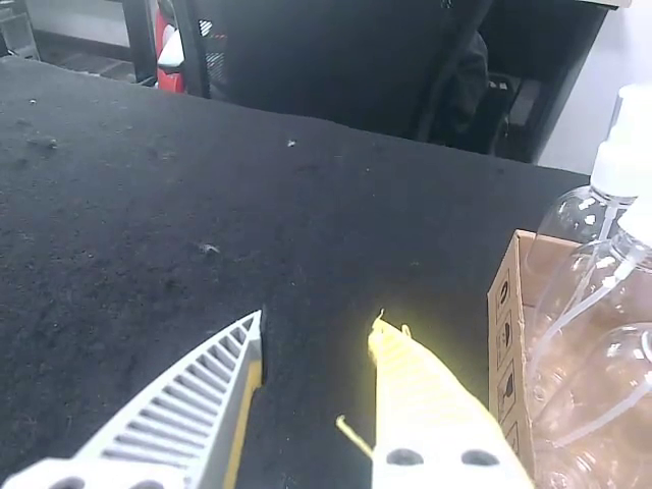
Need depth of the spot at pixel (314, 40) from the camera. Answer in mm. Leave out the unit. 577
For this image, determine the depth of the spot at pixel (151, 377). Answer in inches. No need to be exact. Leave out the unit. 9
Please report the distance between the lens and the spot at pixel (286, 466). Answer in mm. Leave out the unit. 210
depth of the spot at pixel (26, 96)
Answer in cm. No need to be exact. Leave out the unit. 45
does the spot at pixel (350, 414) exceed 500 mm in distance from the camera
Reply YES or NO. NO.
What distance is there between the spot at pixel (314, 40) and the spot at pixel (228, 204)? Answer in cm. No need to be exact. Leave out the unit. 32
